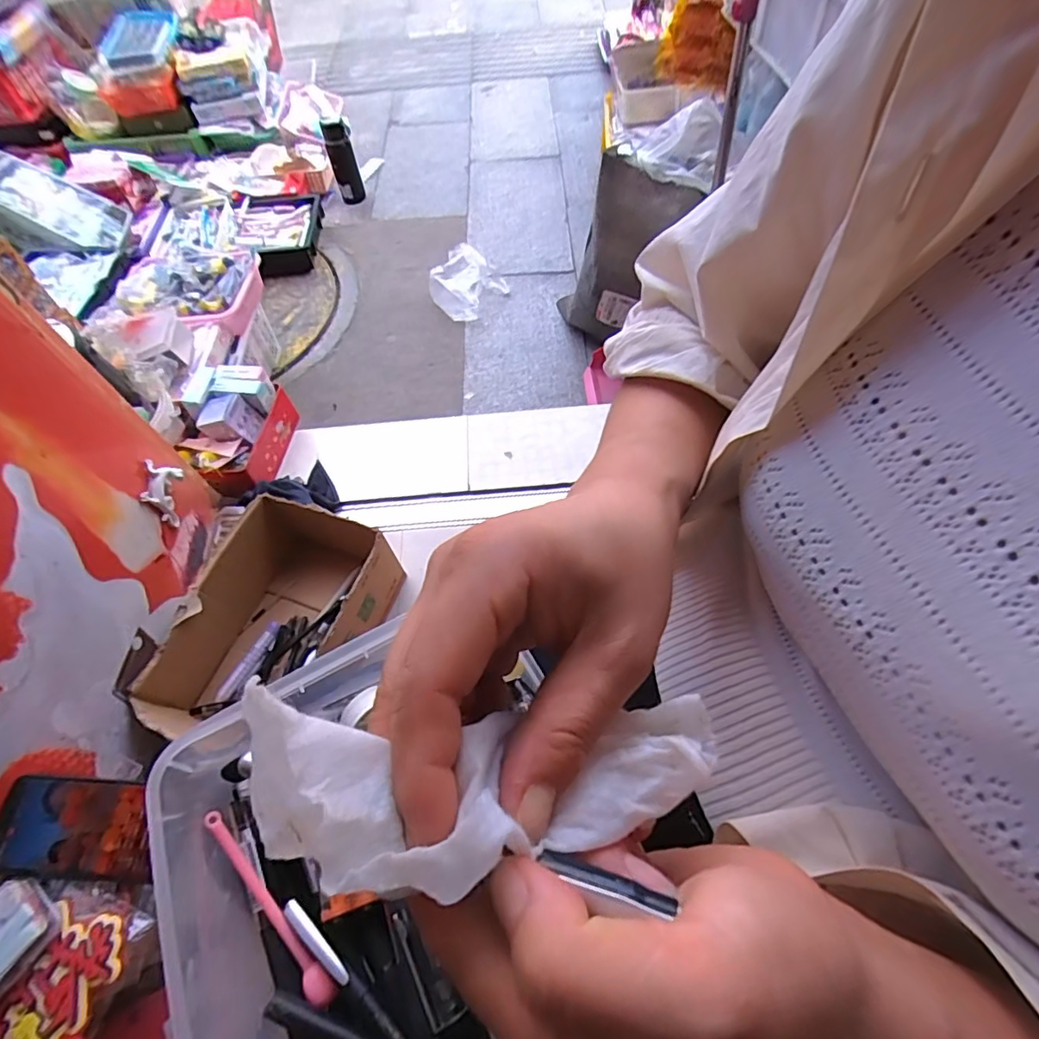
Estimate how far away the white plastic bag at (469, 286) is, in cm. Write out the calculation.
Opposite edges: (433, 267), (479, 318)
Physical size ≈ 17.1 cm
Apparent size = √((479 − 433)² + (318 − 267)²) = 69 px
Focal length ≈ 540 px
Depth = focal length × physical size / apparent size = 540 × 17.1 / 69 = 133.8 cm
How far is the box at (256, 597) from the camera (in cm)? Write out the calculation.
Opposite edges: (320, 510), (167, 741)
Physical size ≈ 38.3 cm
Apparent size = √((320 − 167)² + (741 − 510)²) = 277 px
Depth = focal length × physical size / apparent size = 540 × 38.3 / 277 = 74.7 cm
